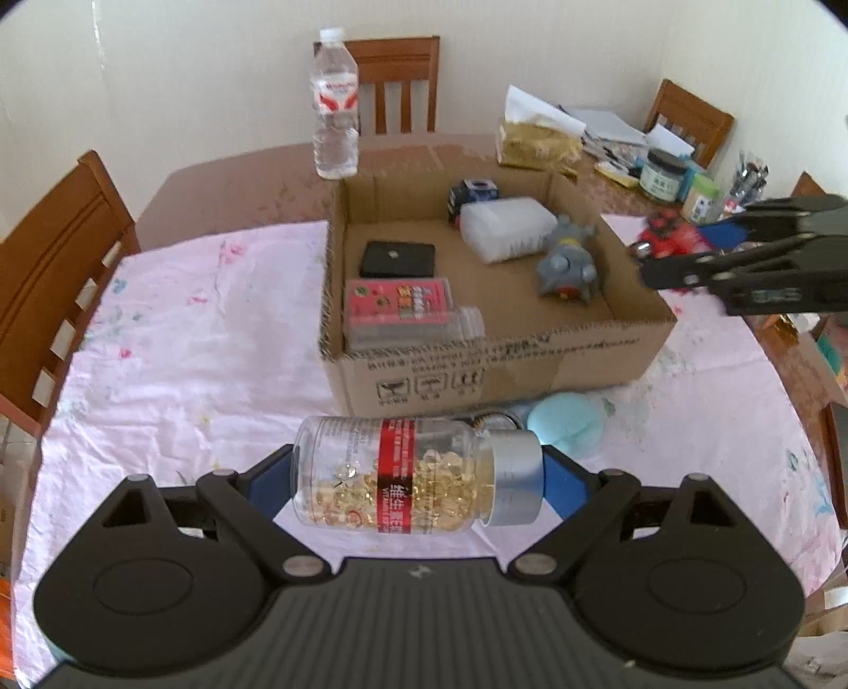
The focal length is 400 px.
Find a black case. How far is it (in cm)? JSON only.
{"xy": [398, 258], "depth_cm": 35.5}
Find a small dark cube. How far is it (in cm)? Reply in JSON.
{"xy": [473, 192], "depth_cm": 37.4}
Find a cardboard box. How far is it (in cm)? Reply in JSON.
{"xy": [477, 366], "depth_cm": 24.0}
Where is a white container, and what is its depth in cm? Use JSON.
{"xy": [504, 228], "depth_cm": 34.4}
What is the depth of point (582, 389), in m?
0.286
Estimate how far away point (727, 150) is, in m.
0.874
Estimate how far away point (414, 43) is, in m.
0.919
